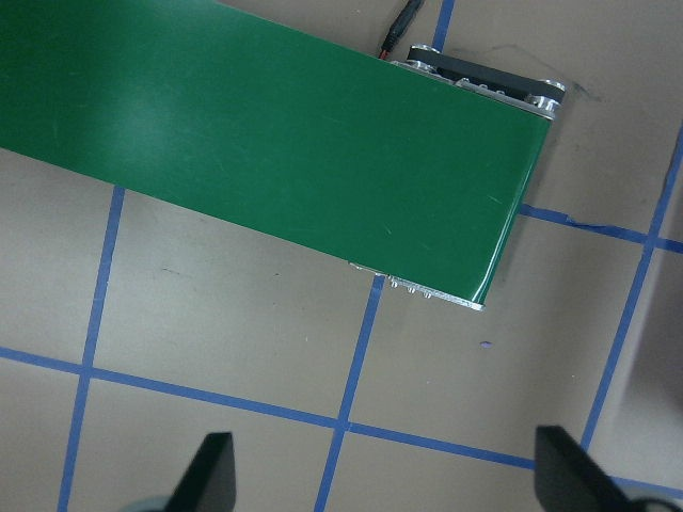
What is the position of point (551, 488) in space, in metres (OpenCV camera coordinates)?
(0.055, 0.064, 0.134)

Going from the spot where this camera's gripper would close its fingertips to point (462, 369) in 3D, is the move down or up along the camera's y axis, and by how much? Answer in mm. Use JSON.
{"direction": "down", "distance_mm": 54}

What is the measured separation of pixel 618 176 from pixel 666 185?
0.048 m

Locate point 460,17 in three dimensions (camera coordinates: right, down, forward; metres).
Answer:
(0.098, -0.206, 0.431)

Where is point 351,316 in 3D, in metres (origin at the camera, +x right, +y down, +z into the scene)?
(0.003, 0.060, 0.467)

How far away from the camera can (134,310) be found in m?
0.459

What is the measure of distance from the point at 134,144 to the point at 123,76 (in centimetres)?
5.0

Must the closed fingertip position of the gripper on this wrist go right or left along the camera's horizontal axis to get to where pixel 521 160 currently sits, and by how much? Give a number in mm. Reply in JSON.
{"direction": "right", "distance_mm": 123}

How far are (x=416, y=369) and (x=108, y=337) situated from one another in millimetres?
293

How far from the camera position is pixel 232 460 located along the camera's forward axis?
14.6cm

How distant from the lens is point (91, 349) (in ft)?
1.518

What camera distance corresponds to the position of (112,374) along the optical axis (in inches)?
18.40

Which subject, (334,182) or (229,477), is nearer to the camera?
(229,477)

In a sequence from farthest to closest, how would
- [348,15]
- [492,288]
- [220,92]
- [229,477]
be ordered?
[492,288], [348,15], [220,92], [229,477]

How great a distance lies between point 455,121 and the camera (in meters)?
0.375

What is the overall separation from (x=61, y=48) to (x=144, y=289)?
0.209m

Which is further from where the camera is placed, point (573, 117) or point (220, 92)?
point (573, 117)

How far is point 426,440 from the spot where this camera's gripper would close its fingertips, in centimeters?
35.8

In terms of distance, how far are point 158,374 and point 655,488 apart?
1.688ft

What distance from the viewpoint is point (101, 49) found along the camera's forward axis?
1.188 ft

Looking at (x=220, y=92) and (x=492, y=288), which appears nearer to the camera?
(x=220, y=92)

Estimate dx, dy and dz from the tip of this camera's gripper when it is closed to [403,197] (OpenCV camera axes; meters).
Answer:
(0.032, -0.103, 0.222)

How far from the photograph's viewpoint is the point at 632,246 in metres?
0.467

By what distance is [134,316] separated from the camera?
1.508ft

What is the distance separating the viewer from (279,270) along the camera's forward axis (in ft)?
1.504

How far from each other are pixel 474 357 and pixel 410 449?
4.41 inches

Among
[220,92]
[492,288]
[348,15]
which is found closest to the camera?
[220,92]
